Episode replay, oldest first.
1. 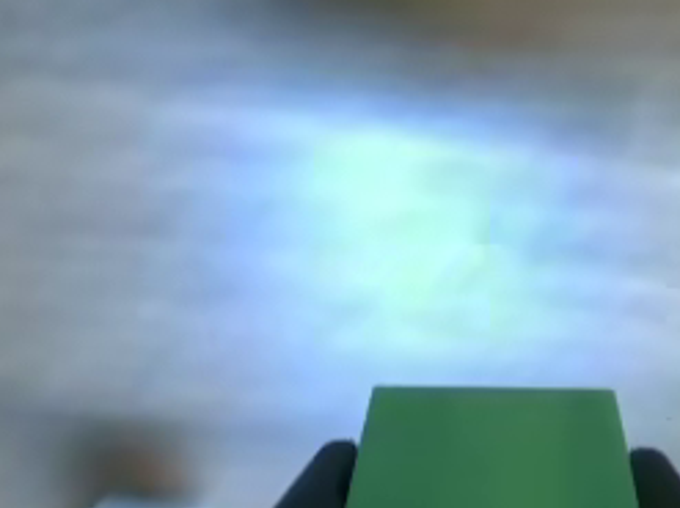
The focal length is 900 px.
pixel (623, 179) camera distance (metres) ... 0.174
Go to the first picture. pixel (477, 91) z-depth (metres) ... 0.171
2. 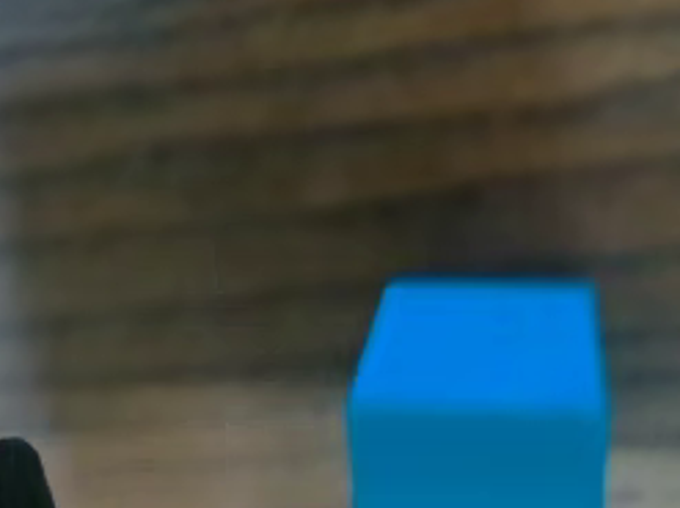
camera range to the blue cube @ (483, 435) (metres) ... 0.088
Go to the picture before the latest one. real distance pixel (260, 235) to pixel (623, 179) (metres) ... 0.074
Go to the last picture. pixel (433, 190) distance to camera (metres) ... 0.105
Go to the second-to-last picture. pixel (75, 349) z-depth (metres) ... 0.205
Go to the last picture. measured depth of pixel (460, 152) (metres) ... 0.103
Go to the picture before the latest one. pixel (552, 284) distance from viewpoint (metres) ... 0.185
